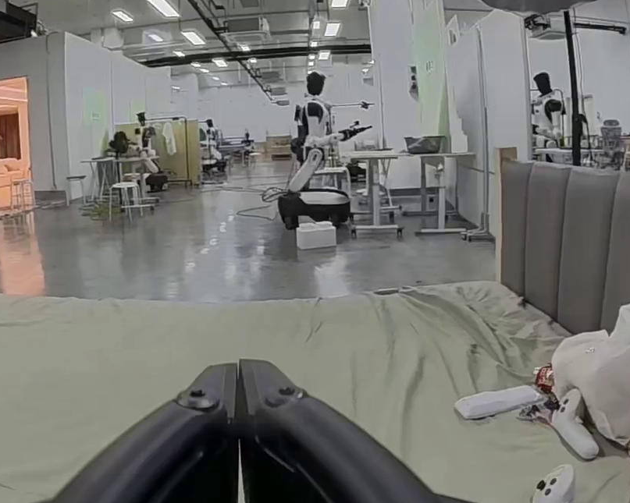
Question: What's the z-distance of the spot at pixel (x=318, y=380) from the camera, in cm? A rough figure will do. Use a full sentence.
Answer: The spot at pixel (x=318, y=380) appears at a camera distance of 82 centimeters.

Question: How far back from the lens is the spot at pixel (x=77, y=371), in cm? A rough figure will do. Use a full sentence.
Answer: The distance between the lens and the spot at pixel (x=77, y=371) is 80 centimeters.

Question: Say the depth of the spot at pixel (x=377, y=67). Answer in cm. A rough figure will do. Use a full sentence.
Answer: The camera is separated from the spot at pixel (x=377, y=67) by 587 centimeters.

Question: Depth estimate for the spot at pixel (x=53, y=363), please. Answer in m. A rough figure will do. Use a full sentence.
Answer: In camera coordinates, the spot at pixel (x=53, y=363) has a depth of 0.82 meters.

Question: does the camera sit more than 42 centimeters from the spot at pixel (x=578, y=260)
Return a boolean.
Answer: true

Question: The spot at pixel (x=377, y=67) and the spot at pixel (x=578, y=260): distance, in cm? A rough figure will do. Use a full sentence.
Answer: The actual distance between the spot at pixel (x=377, y=67) and the spot at pixel (x=578, y=260) is close to 568 centimeters.

